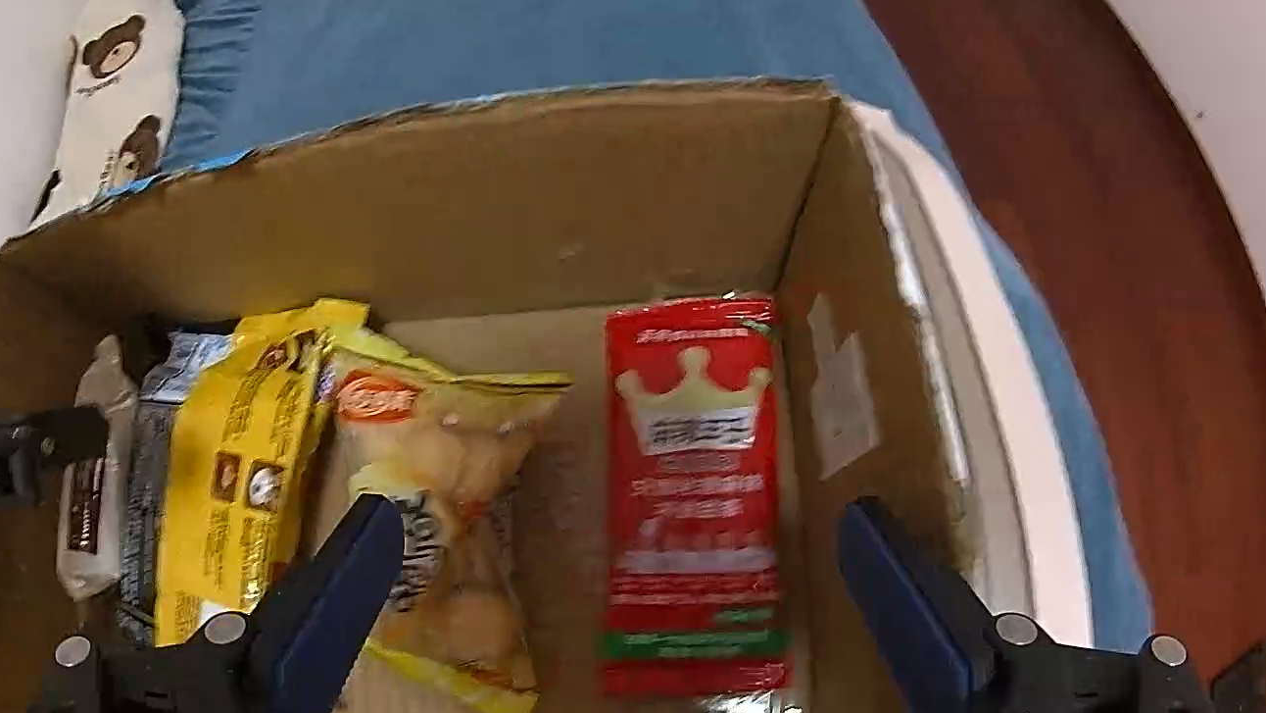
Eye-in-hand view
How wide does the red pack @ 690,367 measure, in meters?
0.054 meters, roughly.
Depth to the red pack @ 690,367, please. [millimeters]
204 millimeters or so.
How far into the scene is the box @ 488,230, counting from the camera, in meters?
Roughly 0.176 meters from the viewpoint.
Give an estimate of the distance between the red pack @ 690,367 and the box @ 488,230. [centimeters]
Around 8.0 centimeters, point to point.
